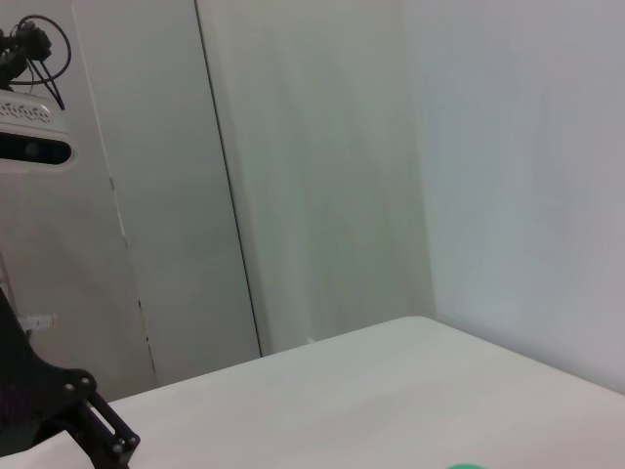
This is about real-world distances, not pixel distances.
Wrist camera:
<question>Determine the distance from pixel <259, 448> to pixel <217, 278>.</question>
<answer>5 ft</answer>
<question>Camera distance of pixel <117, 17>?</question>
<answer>6 ft</answer>
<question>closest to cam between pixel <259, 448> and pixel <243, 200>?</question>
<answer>Pixel <259, 448></answer>
